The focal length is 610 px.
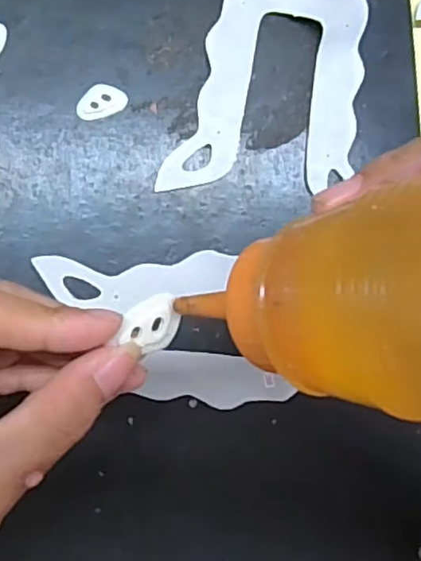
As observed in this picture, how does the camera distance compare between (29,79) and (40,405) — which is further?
(29,79)

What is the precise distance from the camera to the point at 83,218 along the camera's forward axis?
30.0cm

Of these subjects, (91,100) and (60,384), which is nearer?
(60,384)

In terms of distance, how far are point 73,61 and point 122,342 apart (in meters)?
0.176

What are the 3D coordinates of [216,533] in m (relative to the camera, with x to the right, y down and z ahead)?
(0.002, 0.122, 0.313)

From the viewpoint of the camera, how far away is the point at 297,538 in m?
0.322

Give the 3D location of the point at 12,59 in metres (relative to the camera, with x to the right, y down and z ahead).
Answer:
(-0.101, -0.113, 0.294)

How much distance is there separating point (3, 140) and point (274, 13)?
0.512ft

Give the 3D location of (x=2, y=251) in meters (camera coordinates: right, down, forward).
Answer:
(-0.103, -0.015, 0.293)

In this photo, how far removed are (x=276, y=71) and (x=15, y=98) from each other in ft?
0.447

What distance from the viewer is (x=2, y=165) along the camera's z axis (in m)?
0.293

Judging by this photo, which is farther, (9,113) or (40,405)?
(9,113)

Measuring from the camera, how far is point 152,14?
306 mm

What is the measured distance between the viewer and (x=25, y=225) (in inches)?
11.64

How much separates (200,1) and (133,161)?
0.092 m

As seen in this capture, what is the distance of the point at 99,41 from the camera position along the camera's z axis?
30.1 centimetres

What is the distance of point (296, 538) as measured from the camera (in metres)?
0.323

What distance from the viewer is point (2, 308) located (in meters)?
0.164

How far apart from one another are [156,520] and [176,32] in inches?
9.64

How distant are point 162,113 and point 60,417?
184mm

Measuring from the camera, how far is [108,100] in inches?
11.89
